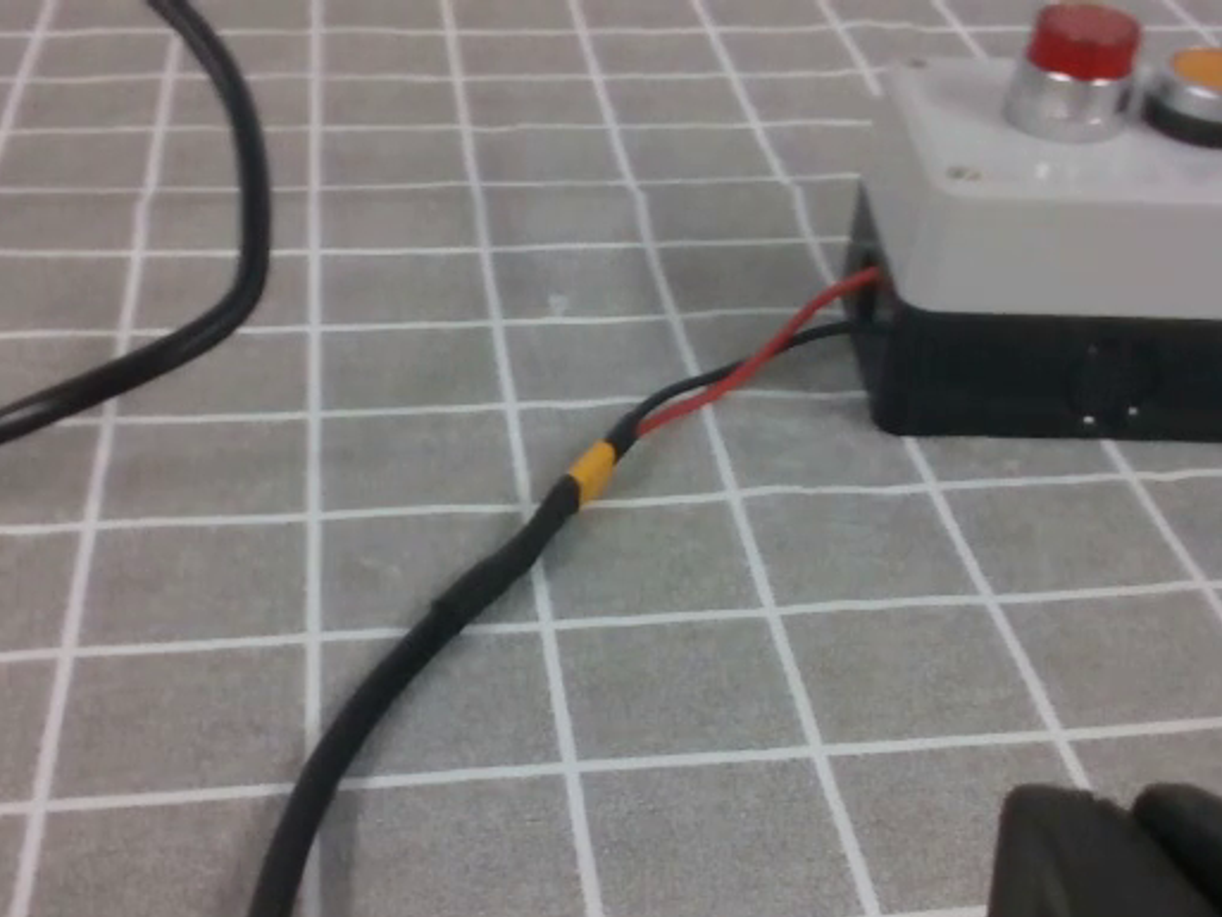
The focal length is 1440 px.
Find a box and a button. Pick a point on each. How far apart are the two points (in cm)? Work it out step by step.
Box: pixel (1101, 229), depth ≈ 32.2 cm
Button: pixel (1082, 46), depth ≈ 32.1 cm
Offset in the image plane ≈ 4.1 cm
Depth offset = 32.2 - 32.1 = 0.1 cm
Distance = sqrt(offset in the image plane^2 + depth offset^2) = sqrt(4.1^2 + 0.1^2) = 4.1 cm
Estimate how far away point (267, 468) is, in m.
0.344
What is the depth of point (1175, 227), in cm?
32.1
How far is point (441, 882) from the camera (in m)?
0.257
